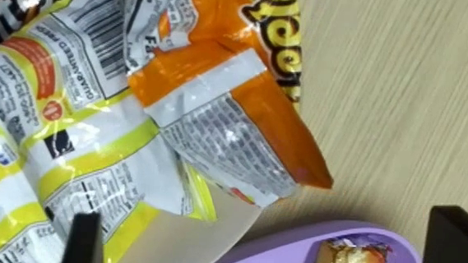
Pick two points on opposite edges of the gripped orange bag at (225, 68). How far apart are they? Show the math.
True size ≈ 6.1 cm
Edge pixels: (130, 85), (301, 55)
Size in the image = √((301 − 130)² + (85 − 55)²) = 174 px
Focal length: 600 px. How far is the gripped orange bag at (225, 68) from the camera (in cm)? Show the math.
Distance from the camera = focal length × true size / size in the image = 600 × 6.1 / 174 = 21.0 cm
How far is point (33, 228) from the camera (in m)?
0.22
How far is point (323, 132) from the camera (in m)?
0.37
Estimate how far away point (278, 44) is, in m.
0.21
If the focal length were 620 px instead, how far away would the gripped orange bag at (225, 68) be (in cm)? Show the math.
Distance from the camera = focal length × true size / size in the image = 620 × 6.1 / 174 = 21.7 cm
